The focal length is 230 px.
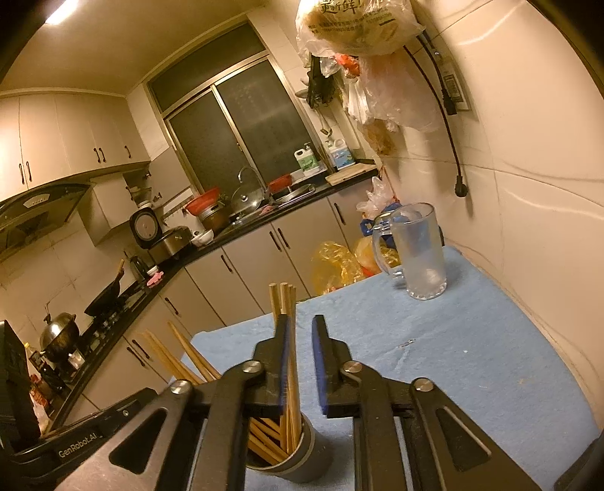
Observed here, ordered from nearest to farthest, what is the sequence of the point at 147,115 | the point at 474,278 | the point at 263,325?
the point at 474,278 → the point at 263,325 → the point at 147,115

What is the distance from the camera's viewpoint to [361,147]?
1259mm

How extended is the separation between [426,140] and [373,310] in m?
0.518

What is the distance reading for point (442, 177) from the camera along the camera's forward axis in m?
0.548

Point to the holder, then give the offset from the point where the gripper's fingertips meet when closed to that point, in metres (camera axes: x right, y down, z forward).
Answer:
[291, 453], offset (-0.007, 0.125, 0.016)

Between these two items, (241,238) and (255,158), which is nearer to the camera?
(241,238)

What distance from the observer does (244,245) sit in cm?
143.1

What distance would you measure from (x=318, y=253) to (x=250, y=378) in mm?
657

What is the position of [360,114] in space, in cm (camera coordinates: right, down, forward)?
(22.8, -53.2, 69.6)

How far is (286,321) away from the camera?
11.4 centimetres

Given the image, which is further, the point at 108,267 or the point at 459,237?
the point at 108,267

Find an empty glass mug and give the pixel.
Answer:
(419, 253)

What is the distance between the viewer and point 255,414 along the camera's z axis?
0.216ft

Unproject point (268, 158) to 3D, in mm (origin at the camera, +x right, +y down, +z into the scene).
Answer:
(-243, -854, 1794)

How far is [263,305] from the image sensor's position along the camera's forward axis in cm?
162.7

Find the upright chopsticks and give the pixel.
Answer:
[291,378]

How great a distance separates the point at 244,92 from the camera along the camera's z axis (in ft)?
5.041

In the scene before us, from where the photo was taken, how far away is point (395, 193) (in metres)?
1.081

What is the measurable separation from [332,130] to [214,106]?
1.035 metres

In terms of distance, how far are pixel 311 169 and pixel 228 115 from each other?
854 millimetres
